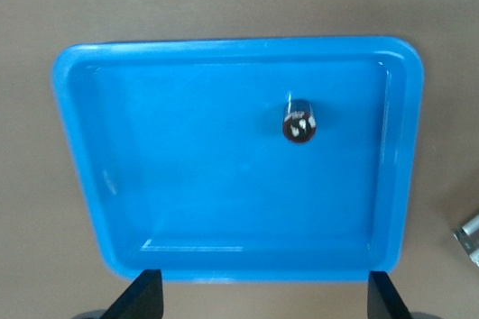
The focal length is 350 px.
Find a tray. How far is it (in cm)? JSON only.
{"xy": [239, 45], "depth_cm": 29.8}
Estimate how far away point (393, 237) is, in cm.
37.6
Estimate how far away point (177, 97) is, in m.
0.35
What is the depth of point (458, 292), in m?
0.44
